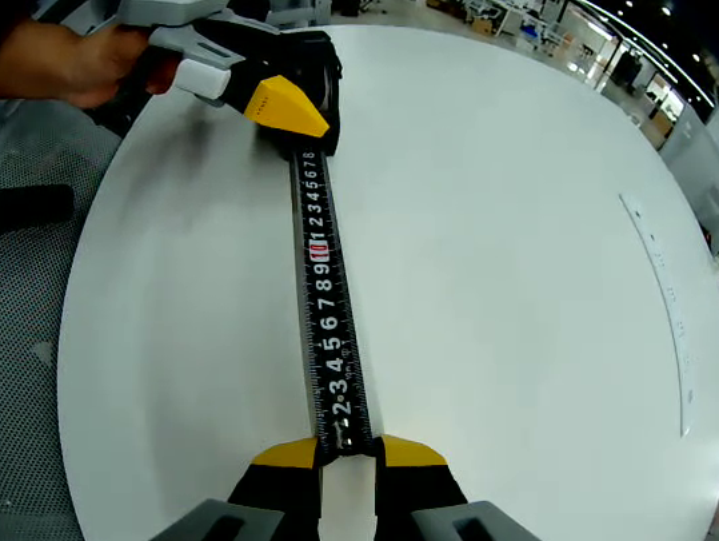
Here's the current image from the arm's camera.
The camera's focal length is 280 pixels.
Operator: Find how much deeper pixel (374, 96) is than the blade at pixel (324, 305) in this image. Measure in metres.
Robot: 0.106 m
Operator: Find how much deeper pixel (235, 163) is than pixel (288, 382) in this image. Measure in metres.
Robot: 0.060 m
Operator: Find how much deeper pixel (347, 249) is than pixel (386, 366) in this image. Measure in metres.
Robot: 0.026 m
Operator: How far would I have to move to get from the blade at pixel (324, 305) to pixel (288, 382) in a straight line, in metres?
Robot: 0.044 m
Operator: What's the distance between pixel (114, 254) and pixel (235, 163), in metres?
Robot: 0.118 m
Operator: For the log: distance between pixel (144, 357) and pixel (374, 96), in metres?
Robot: 0.280 m
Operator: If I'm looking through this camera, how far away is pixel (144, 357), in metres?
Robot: 0.127 m
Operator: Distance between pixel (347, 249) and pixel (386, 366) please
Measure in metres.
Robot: 0.069 m
